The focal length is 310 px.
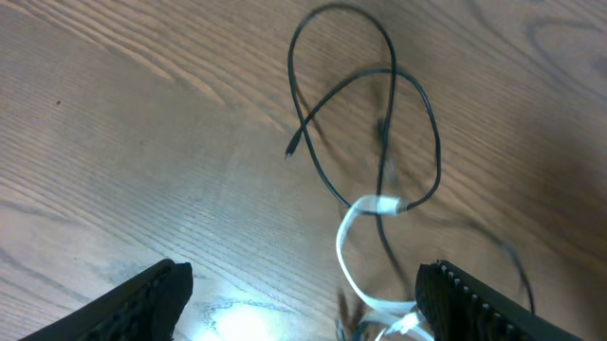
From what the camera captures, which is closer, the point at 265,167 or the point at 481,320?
the point at 481,320

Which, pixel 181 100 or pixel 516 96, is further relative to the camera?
pixel 516 96

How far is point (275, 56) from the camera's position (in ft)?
1.141

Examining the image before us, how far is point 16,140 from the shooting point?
321 mm

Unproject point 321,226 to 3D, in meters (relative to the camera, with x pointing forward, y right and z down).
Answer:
(0.351, 0.018, 0.064)

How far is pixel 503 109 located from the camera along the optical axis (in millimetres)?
374

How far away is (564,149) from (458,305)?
423 millimetres

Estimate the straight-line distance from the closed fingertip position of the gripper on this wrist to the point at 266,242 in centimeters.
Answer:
25.7

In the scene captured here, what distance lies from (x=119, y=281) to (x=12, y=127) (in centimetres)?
19.8

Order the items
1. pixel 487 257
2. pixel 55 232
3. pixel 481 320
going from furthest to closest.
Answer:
1. pixel 487 257
2. pixel 55 232
3. pixel 481 320

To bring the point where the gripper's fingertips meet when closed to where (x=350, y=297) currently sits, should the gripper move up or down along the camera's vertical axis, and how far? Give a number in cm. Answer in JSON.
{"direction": "down", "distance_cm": 11.2}

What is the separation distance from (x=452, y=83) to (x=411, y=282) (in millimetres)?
242

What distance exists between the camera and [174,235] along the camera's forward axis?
0.335 metres

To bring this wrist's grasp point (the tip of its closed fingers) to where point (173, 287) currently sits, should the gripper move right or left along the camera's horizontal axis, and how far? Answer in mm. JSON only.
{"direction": "left", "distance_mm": 36}

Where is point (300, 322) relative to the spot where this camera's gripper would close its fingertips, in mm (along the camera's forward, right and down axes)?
(252, -5, 138)

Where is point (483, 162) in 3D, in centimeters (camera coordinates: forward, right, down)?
(37.0, 21.4, -1.0)

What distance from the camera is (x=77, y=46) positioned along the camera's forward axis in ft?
1.074

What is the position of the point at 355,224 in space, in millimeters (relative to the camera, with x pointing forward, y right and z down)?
(354, 57, 61)

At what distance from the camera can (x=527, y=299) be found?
37.4 cm

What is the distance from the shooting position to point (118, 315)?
6.1cm

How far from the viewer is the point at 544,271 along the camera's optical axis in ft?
1.234

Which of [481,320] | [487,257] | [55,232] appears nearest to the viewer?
[481,320]

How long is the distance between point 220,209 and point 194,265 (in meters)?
0.067

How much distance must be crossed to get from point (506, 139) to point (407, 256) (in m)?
0.188

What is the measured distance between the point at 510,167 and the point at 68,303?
526mm

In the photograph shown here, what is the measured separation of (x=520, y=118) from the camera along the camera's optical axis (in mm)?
375
